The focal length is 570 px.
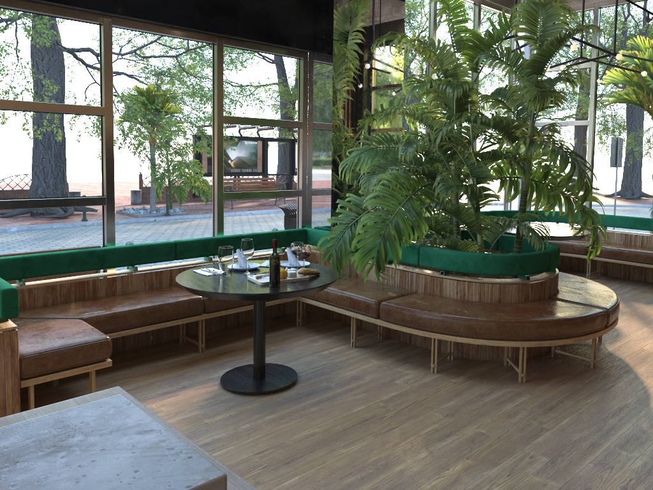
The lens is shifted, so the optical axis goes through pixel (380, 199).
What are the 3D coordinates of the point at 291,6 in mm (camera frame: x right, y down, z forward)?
(-868, -1872, 5476)

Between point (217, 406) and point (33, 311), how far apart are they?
152 cm

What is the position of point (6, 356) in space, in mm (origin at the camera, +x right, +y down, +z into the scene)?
(-1991, 835, 3018)

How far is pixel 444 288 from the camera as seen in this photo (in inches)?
179

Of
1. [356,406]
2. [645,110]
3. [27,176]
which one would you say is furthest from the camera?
[645,110]

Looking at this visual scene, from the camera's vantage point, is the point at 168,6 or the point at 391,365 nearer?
the point at 391,365

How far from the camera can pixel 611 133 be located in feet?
25.9

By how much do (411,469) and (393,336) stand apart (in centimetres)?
208

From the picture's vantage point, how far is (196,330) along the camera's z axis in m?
4.93

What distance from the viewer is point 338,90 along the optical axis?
5.60m

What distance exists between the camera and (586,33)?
8.08m

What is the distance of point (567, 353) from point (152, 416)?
3.93 metres

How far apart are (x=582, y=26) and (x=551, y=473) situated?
3.19m

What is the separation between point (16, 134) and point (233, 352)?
2255 mm

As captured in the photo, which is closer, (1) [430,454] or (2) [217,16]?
(1) [430,454]

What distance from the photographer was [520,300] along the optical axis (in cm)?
442

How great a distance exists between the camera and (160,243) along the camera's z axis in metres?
4.64

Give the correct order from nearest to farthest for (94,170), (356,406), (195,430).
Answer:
1. (195,430)
2. (356,406)
3. (94,170)

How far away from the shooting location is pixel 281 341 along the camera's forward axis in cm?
481

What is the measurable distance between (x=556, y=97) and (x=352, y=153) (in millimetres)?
2020

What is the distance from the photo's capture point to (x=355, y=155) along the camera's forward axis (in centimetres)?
541

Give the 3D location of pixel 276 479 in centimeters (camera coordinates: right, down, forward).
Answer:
(-51, 136, 276)

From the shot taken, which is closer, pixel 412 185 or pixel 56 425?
pixel 56 425
